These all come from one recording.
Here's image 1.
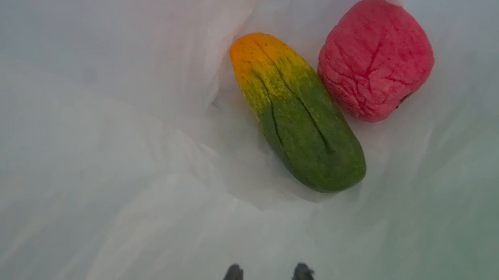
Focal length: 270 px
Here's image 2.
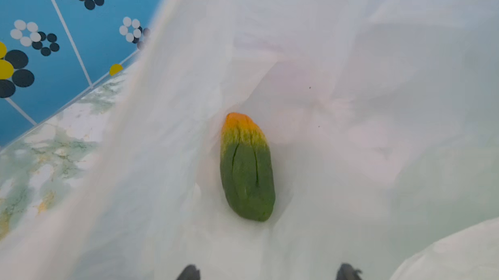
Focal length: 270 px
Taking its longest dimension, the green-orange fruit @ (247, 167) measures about 11.1 cm.
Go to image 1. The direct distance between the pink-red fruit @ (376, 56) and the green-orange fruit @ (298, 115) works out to 5.7 cm.
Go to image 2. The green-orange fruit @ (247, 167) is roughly 5.2 cm across.
